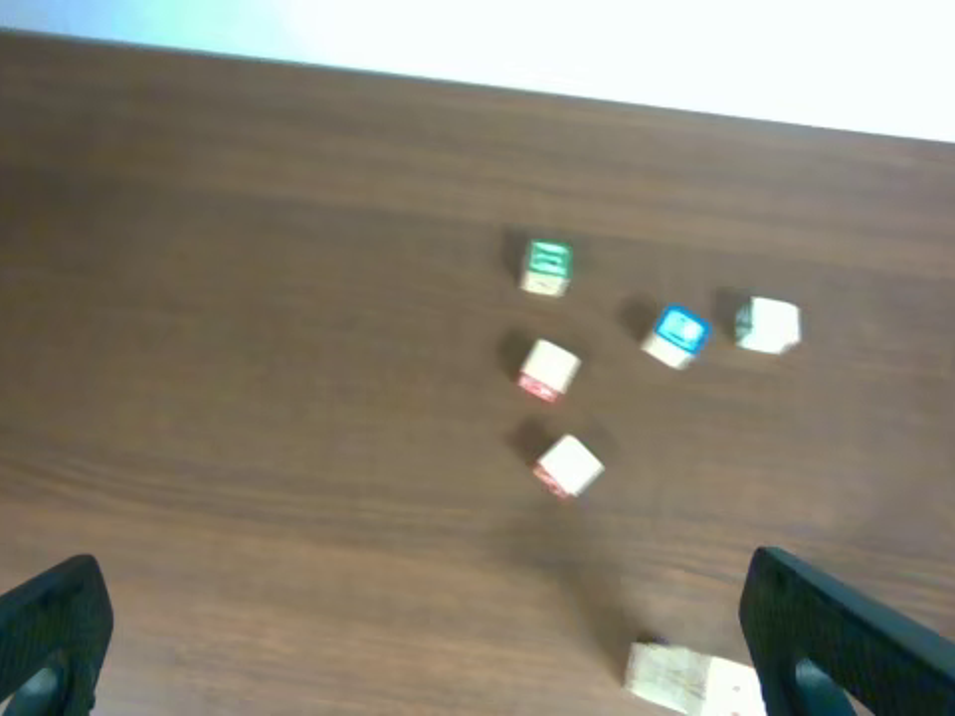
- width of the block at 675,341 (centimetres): 3.6
